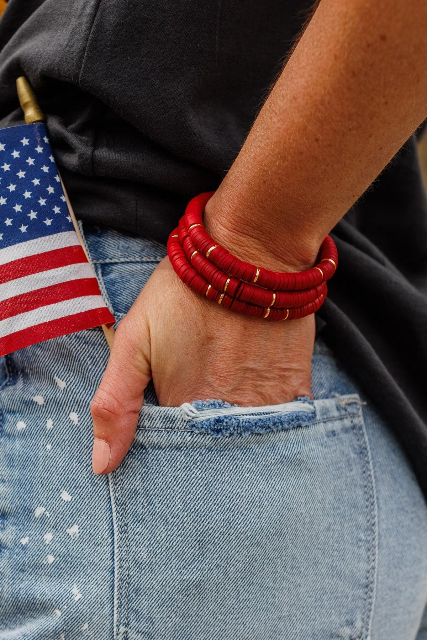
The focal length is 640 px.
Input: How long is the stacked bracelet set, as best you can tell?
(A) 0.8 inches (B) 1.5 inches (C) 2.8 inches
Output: C
